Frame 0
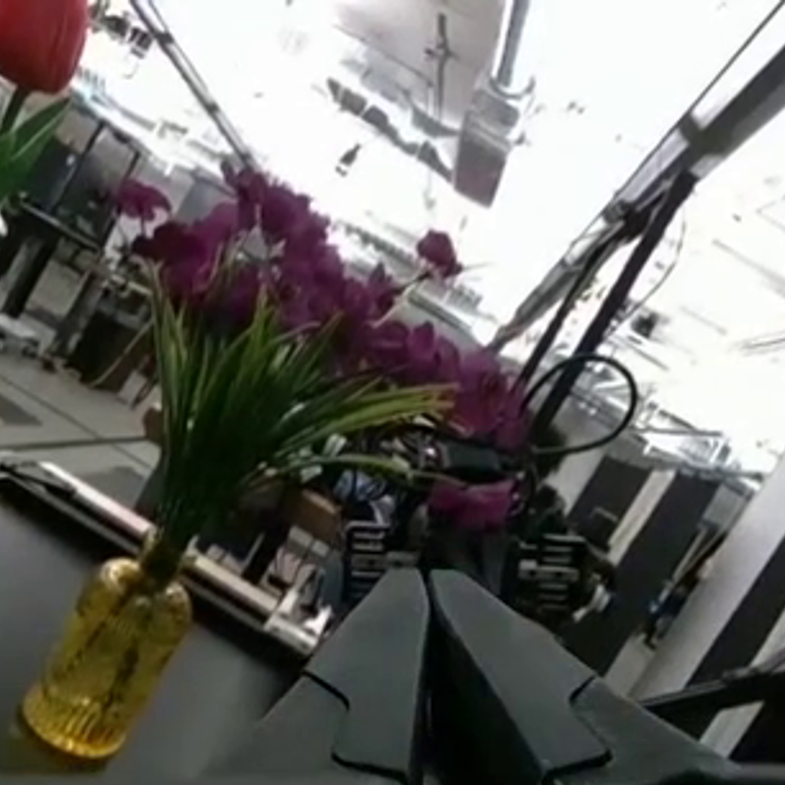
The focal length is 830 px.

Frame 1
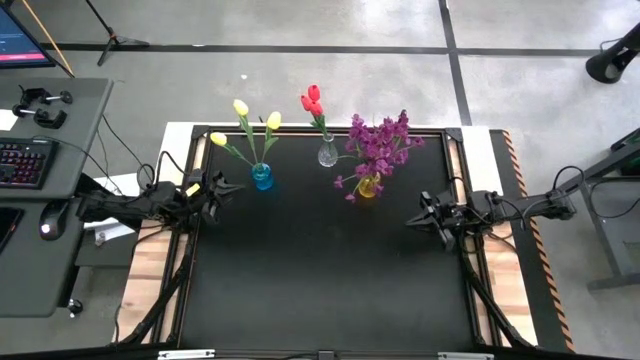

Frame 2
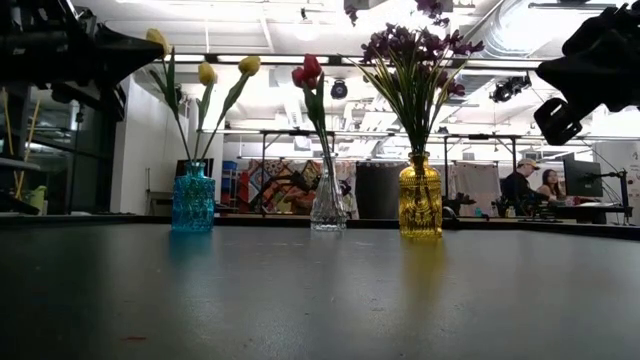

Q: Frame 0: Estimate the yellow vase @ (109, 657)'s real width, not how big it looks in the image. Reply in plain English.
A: Maybe 0.059 m.
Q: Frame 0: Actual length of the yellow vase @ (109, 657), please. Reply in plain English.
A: around 0.107 m
